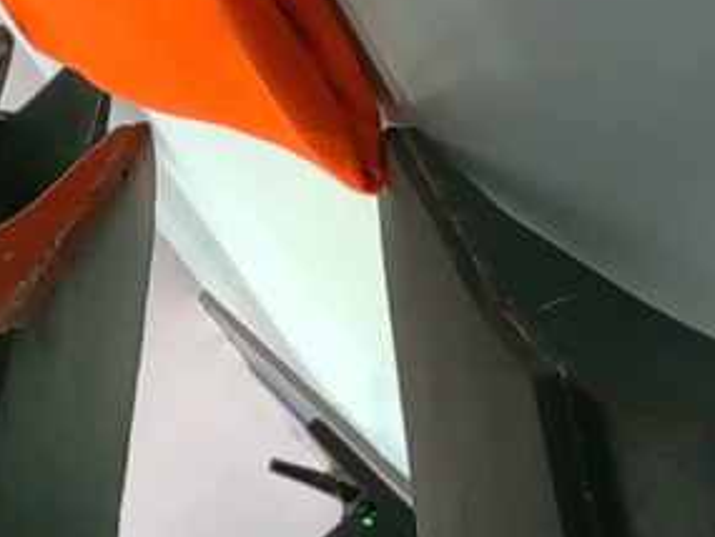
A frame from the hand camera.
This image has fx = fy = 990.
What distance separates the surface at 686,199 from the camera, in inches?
4.1 inches
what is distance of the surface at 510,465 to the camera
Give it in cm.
8.5 centimetres
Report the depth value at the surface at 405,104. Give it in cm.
14.5 centimetres
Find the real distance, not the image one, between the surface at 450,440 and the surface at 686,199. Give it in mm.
35 millimetres
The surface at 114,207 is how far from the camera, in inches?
5.0 inches
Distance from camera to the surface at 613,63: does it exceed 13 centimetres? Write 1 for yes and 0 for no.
0
